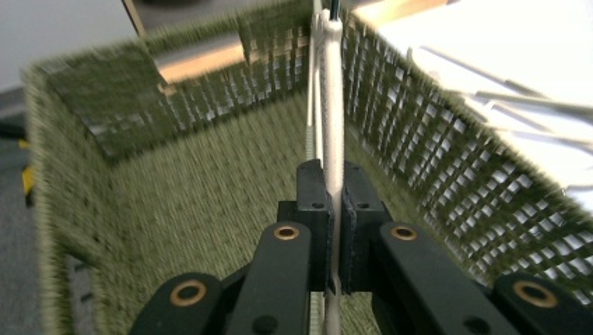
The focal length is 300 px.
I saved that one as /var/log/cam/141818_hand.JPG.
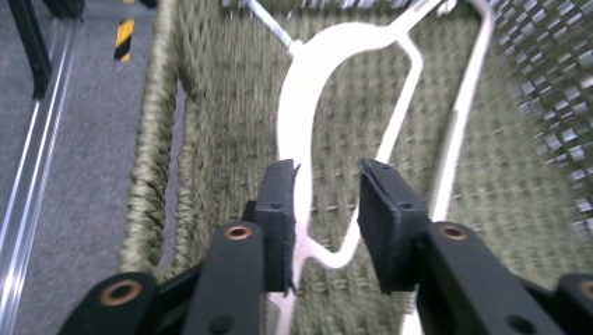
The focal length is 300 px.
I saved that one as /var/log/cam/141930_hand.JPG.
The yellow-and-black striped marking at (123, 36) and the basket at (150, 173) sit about 118.3 cm from each other.
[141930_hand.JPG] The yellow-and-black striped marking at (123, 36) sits 102.9 cm from the camera.
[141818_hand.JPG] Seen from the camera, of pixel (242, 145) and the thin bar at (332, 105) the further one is pixel (242, 145).
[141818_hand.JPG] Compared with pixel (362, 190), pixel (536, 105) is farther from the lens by 28.5 cm.
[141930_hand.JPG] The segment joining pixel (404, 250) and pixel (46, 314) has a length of 92.7 cm.
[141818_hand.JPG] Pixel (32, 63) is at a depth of 21.9 cm.
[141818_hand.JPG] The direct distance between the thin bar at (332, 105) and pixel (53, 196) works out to 16.8 cm.
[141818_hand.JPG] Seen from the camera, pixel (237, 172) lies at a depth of 30.2 cm.
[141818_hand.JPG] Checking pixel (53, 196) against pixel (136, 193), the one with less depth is pixel (53, 196).
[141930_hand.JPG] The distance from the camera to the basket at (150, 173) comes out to 8.2 cm.
